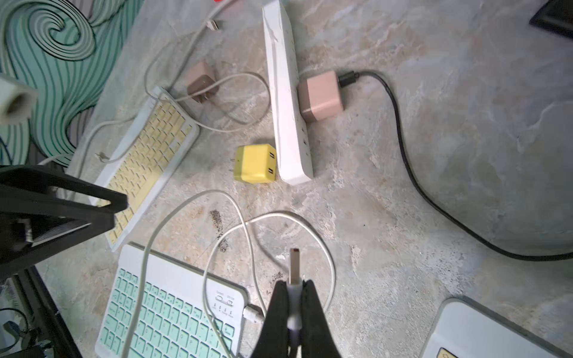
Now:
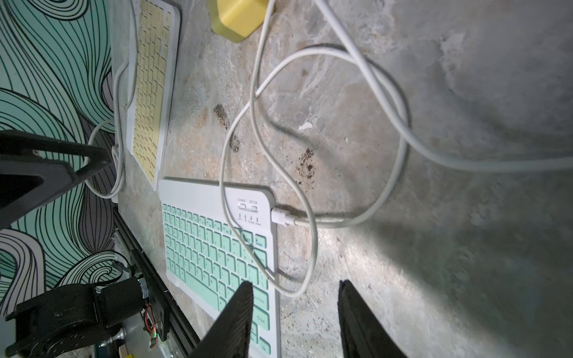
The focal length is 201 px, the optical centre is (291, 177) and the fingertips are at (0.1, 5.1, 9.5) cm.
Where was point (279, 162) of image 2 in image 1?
[257, 273]
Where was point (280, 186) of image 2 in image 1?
[254, 290]
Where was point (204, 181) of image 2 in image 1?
[184, 264]
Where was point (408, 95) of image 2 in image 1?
[336, 265]
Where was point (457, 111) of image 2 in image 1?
[355, 283]
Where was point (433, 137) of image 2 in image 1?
[344, 292]
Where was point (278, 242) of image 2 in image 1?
[243, 333]
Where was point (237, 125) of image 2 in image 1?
[229, 233]
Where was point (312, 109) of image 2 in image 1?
[286, 249]
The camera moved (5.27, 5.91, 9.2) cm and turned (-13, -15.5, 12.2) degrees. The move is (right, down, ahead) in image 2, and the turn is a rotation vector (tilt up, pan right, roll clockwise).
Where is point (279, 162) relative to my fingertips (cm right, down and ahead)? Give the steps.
In image 1: (257, 273)
Lens distortion: small, but non-square pixels can throw off triangulation
Estimated depth ≈ 15.7 cm
Right of the camera ≈ -0.9 cm
Down from the camera ≈ -1.0 cm
From the fingertips = (right, down, depth) - fingertips = (-0.9, -1.0, 15.7) - (0.1, 5.1, 9.5) = (-1.0, -6.1, 6.2) cm
Between the fingers? no
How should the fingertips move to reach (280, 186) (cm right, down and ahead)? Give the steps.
In image 1: (254, 290)
Lens distortion: small, but non-square pixels can throw off triangulation
Estimated depth ≈ 16.0 cm
Right of the camera = (x - centre x) · depth / focal length = (280 - 291) · 16.0 / 201 = -0.9 cm
Down from the camera = (y - centre y) · depth / focal length = (186 - 177) · 16.0 / 201 = 0.7 cm
From the fingertips = (right, down, depth) - fingertips = (-0.9, 0.7, 16.0) - (0.1, 5.1, 9.5) = (-1.0, -4.4, 6.5) cm
Between the fingers? no
